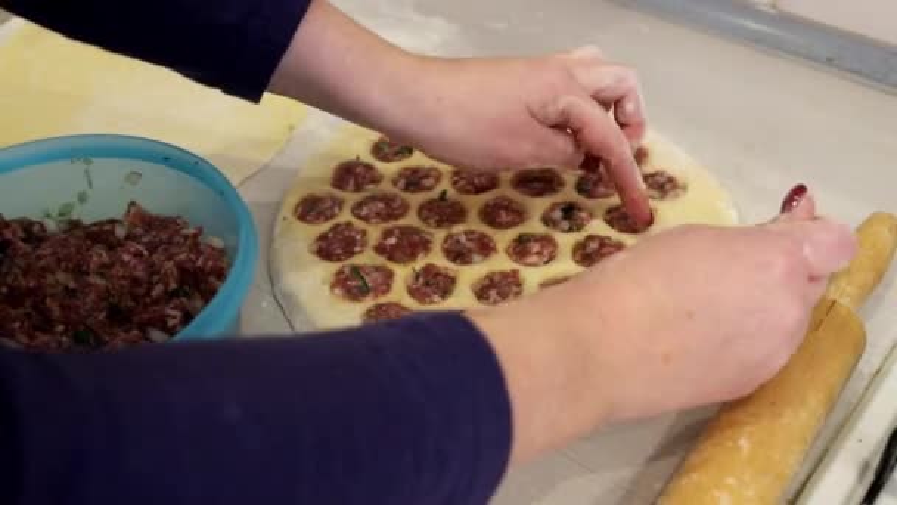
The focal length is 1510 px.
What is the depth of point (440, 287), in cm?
82.7
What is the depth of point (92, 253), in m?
0.801
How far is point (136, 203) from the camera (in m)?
0.843
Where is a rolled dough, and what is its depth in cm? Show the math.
Pixel: (354, 142)
Endpoints: (270, 253), (726, 191)
Apparent size = √((726 - 270)² + (253 - 191)²) = 460 px
True size ≈ 26.0 cm
Distance from the camera = focal length · true size / apparent size = 1510 · 26.0 / 460 = 85.3 cm
